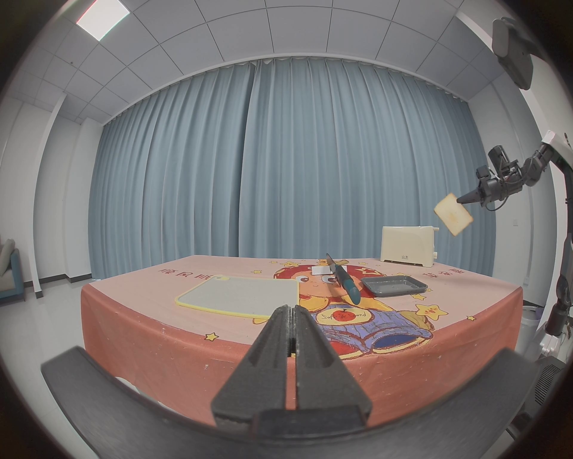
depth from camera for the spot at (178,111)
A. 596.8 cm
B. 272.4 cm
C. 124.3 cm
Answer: C. 124.3 cm
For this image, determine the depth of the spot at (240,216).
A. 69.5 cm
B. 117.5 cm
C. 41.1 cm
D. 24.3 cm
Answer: B. 117.5 cm
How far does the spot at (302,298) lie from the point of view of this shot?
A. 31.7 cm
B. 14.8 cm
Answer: A. 31.7 cm
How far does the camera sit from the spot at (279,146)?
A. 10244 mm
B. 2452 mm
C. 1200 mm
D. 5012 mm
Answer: C. 1200 mm
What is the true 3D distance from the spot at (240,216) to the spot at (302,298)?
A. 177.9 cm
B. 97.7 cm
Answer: B. 97.7 cm
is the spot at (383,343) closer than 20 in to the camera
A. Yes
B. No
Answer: A. Yes
